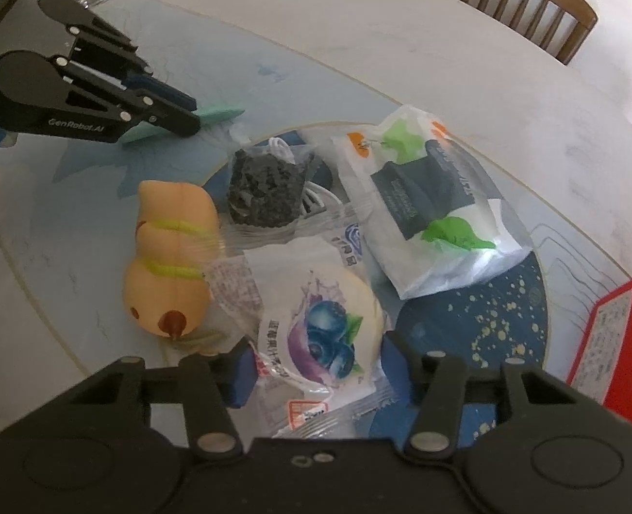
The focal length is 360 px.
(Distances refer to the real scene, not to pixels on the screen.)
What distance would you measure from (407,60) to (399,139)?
0.16 meters

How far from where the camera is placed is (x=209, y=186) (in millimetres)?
220

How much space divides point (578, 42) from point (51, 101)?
44.36 inches

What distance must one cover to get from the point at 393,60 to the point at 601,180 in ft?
0.79

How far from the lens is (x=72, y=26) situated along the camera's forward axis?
6.01 inches

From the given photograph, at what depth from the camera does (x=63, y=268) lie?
0.612 feet

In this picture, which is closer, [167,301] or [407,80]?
[167,301]

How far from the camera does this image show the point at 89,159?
22.2cm

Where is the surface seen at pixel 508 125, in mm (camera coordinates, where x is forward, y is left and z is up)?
(279, -175, 120)

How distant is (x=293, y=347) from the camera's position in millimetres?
121

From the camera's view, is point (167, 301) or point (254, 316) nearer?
point (254, 316)

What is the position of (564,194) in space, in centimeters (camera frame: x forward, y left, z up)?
(25.3, -21.2, 5.3)

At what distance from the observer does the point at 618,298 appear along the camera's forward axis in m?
0.18

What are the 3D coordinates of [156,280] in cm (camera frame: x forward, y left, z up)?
(14.9, 7.1, -1.0)

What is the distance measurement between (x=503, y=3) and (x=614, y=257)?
0.93 metres

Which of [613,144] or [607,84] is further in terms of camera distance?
[607,84]

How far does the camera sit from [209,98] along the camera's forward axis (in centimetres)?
25.6

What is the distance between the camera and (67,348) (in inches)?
6.58

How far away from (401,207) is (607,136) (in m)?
0.33

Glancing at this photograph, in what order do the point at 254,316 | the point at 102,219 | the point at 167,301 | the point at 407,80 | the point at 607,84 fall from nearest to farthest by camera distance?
the point at 254,316 < the point at 167,301 < the point at 102,219 < the point at 407,80 < the point at 607,84

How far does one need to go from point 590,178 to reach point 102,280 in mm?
409

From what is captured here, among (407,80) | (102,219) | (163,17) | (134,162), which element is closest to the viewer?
(102,219)

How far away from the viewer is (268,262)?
4.99 inches
